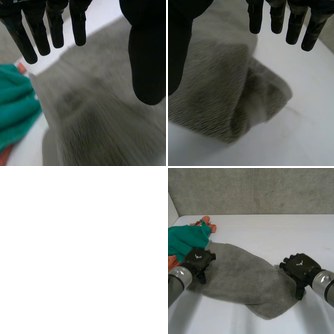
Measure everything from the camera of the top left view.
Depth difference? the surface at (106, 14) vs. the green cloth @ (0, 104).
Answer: Roughly 0.175m.
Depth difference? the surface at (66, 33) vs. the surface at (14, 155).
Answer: Roughly 0.308m.
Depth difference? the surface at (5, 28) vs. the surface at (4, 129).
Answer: Roughly 0.350m.
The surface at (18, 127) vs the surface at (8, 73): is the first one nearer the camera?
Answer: yes
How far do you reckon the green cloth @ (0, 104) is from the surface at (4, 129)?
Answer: Around 0.062m.
